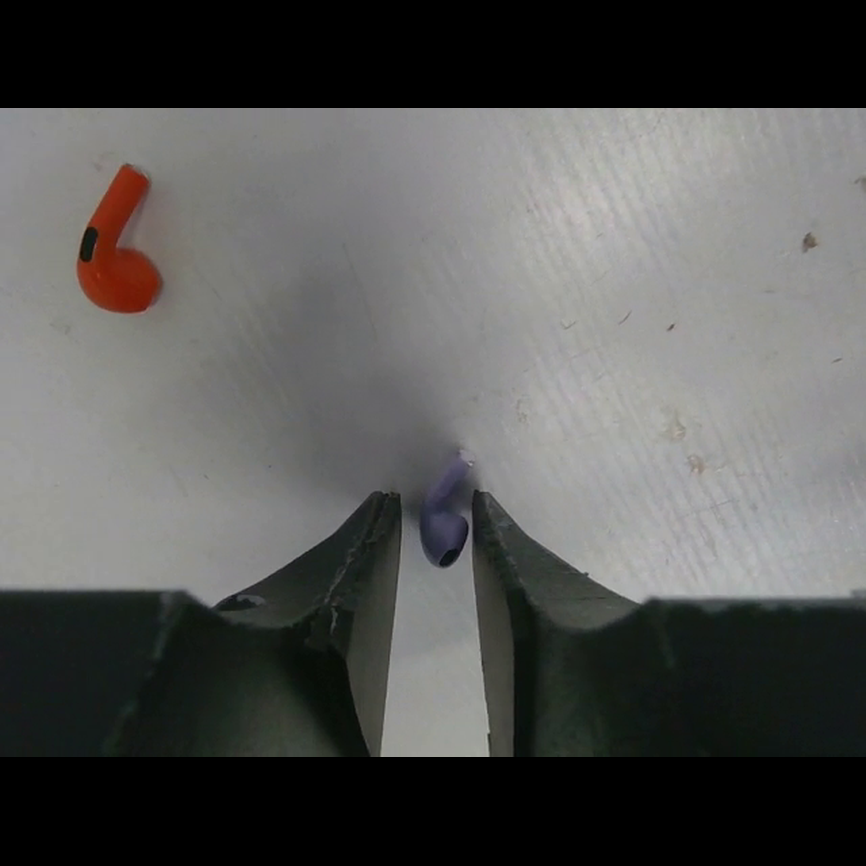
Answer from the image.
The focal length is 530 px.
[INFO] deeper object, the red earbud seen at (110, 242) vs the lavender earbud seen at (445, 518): The lavender earbud
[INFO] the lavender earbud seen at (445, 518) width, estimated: 1.2 centimeters
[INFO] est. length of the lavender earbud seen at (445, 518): 2.9 centimeters
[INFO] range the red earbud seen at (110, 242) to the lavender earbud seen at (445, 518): 10.6 centimeters
